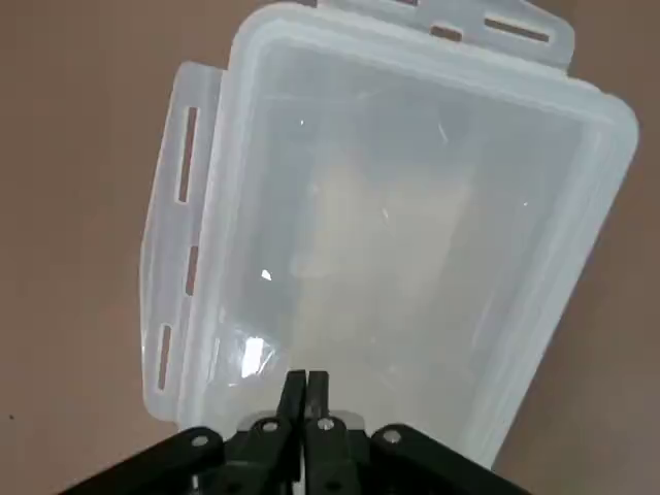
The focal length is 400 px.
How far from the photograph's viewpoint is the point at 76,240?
0.286m

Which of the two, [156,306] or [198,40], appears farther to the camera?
[156,306]

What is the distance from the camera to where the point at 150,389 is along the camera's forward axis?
322mm

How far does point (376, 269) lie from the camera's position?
0.851 ft

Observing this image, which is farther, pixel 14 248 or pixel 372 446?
pixel 14 248

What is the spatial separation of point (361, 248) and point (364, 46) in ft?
0.386

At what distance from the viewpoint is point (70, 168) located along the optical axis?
27.0 centimetres

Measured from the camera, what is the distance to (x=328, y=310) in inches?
10.51

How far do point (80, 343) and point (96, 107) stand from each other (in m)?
0.180

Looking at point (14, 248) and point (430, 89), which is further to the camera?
point (14, 248)

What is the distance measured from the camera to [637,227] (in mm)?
277

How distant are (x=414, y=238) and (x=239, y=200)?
11.0 cm

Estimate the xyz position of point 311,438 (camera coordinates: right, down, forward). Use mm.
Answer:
(-5, 49, 103)

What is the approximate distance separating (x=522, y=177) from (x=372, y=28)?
133 millimetres

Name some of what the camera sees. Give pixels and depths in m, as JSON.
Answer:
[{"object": "lid", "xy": [398, 222], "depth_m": 0.251}]

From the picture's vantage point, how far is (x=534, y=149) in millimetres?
235

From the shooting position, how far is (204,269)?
248 millimetres

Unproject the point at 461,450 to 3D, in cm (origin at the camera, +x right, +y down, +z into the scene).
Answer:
(9.5, 14.7, 29.1)
